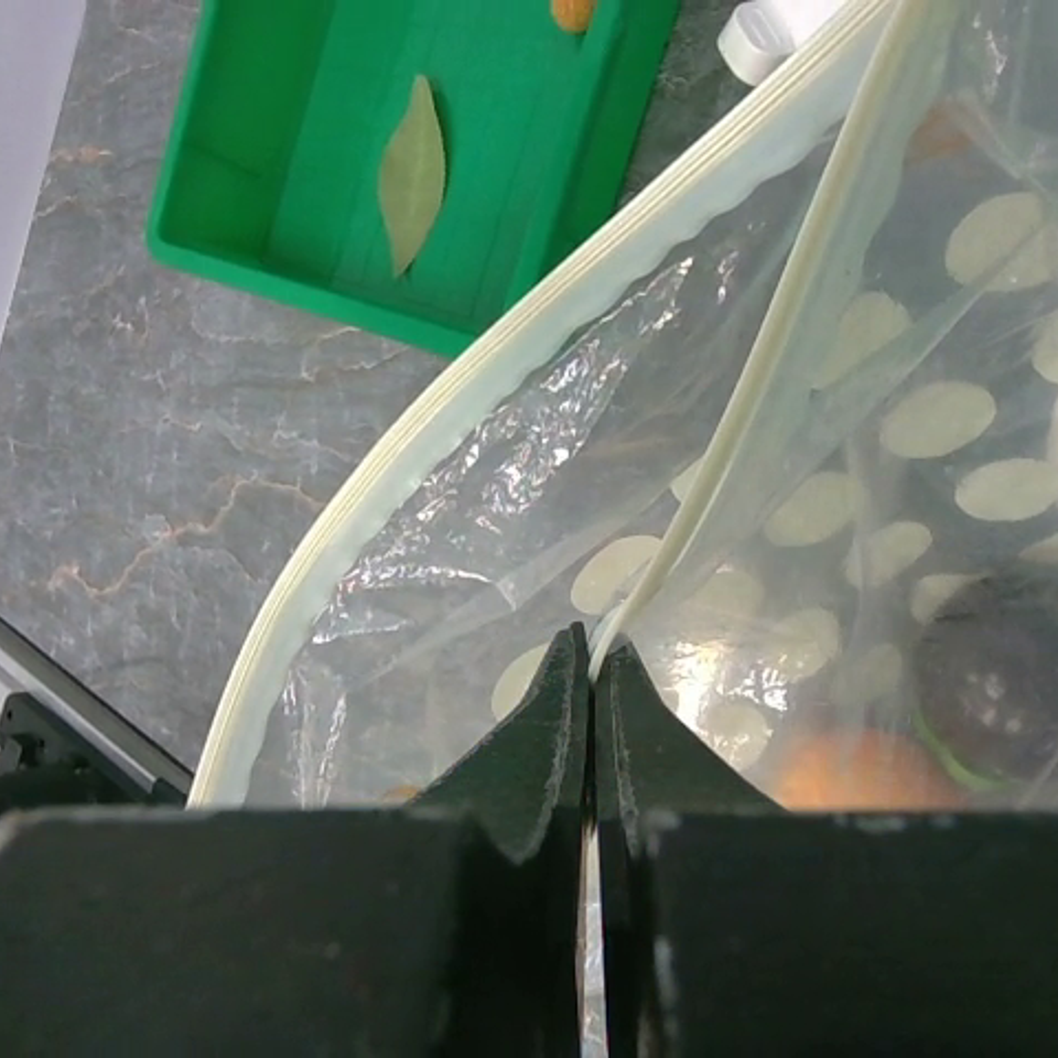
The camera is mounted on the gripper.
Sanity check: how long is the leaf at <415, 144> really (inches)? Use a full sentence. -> The span of the leaf at <415, 144> along its longest direction is 4.0 inches.
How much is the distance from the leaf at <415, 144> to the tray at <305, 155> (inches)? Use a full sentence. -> The vector from the leaf at <415, 144> to the tray at <305, 155> has a length of 3.2 inches.
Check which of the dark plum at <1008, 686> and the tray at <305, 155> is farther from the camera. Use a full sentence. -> Of the dark plum at <1008, 686> and the tray at <305, 155>, the one sitting further away is the tray.
